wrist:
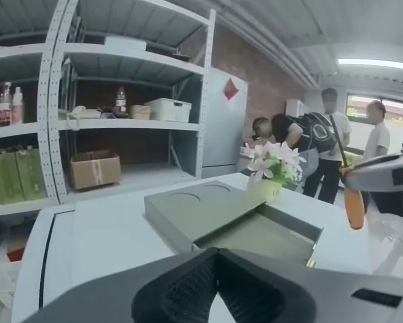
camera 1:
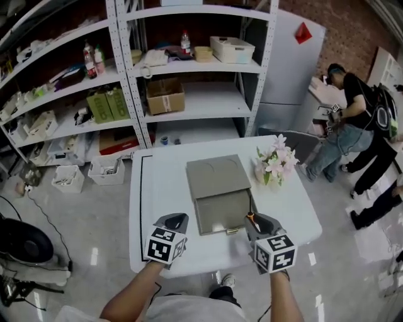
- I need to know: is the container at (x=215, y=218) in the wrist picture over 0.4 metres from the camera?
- no
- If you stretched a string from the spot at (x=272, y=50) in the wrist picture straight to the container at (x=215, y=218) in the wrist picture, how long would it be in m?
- 2.99 metres
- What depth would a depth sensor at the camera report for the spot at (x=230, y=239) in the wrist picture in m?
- 0.26 metres
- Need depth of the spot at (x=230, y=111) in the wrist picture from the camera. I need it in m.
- 1.35 metres
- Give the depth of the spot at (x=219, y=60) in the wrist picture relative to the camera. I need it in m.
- 1.88 metres
